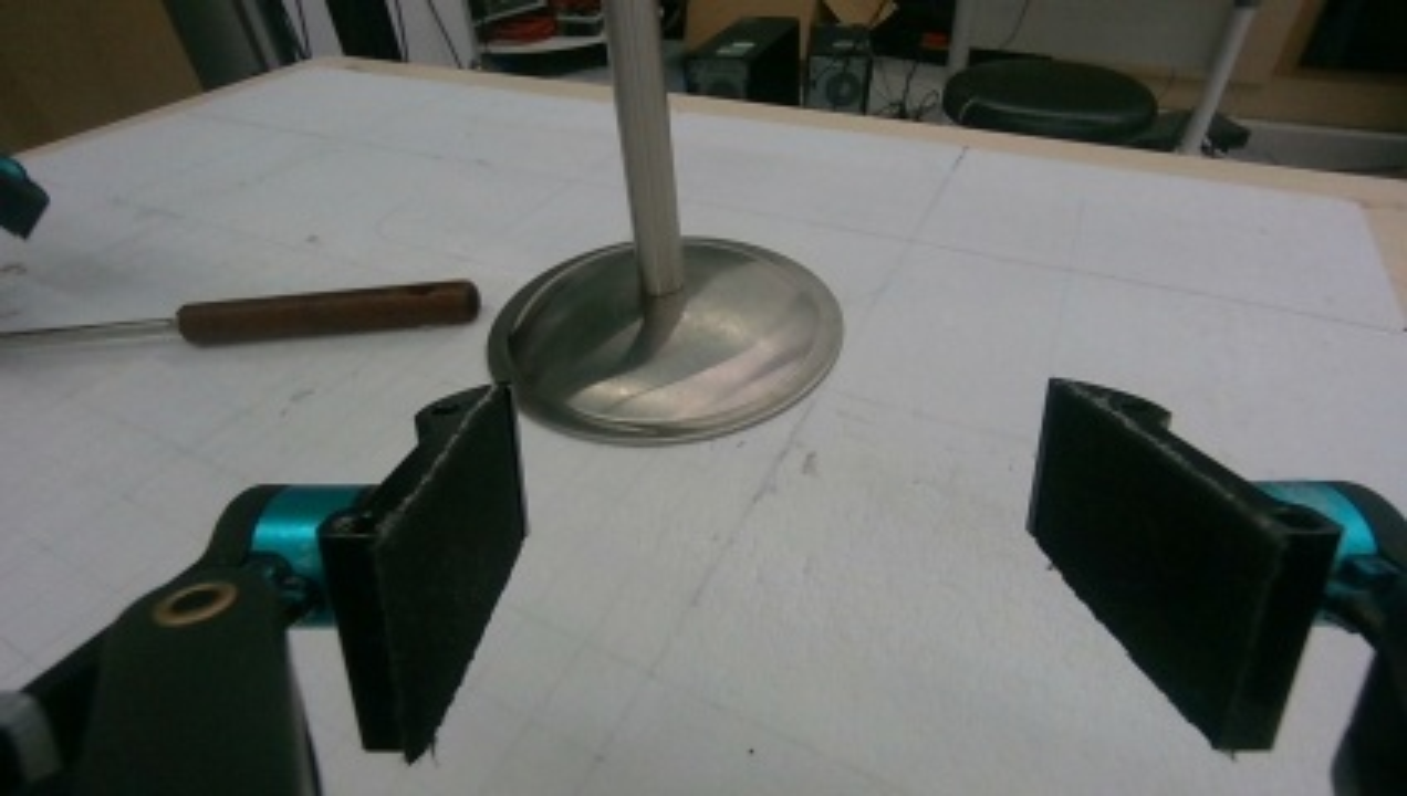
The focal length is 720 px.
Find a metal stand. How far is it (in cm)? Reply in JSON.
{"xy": [671, 336], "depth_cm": 28.2}
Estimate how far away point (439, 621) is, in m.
0.075
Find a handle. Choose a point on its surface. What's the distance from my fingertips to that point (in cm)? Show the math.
Where the fingertips would meet: at (759, 439), depth ≈ 11.2 cm
Handle: at (436, 303), depth ≈ 30.7 cm
Ahead = object depth - fingertip depth = 30.7 - 11.2 = 19.5 cm
Right of the fingertips ≈ -12.2 cm
Down from the fingertips ≈ -4.6 cm
Straight-line distance = √(ahead² + right² + down²) = √(19.5² + (-12.2)² + (-4.6)²) = 23.5 cm
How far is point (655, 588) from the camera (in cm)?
20.6
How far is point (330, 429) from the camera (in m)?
0.266
